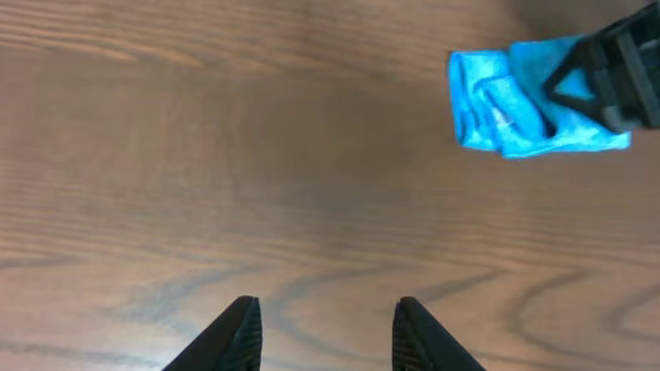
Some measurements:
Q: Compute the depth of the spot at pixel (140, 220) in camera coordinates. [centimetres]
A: 33.4 centimetres from the camera.
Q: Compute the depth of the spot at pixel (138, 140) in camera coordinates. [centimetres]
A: 35.0 centimetres from the camera.
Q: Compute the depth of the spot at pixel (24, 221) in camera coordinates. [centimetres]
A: 32.1 centimetres from the camera.
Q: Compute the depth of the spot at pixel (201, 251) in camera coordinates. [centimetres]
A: 33.5 centimetres from the camera.
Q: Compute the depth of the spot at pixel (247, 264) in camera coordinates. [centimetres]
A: 33.8 centimetres from the camera.
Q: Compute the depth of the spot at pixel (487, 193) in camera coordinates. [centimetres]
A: 38.5 centimetres from the camera.
